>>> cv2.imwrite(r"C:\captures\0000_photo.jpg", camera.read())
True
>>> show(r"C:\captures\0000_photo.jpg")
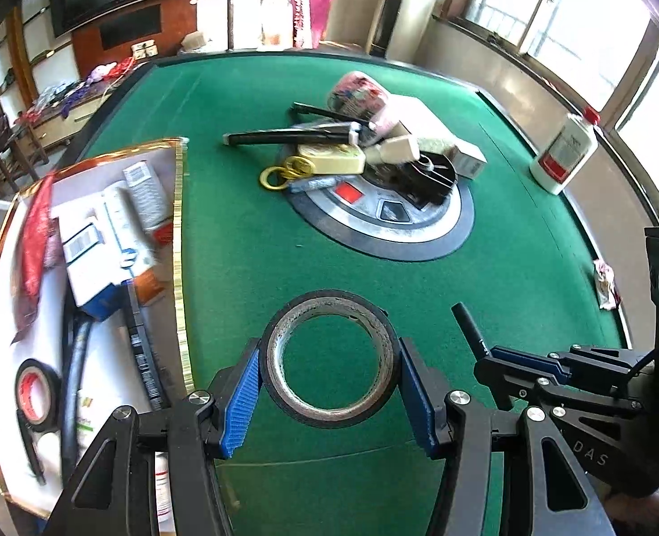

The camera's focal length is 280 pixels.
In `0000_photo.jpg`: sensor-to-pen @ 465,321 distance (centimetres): 16.4
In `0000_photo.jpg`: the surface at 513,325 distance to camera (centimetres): 22.4
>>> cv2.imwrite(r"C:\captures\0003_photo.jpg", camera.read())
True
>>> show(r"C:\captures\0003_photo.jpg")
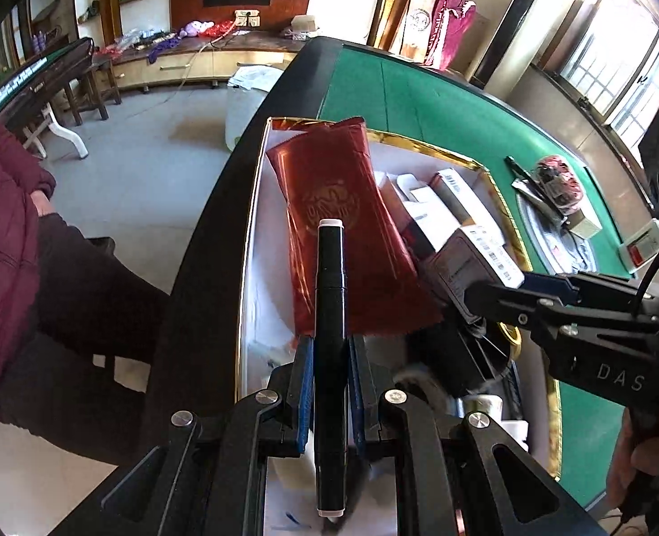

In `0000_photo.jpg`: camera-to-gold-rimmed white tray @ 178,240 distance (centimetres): 16.4
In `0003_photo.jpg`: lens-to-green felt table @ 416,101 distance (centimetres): 36.9
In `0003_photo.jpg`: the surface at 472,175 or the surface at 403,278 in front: surface at 403,278
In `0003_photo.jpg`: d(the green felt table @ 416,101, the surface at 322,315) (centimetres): 40.8
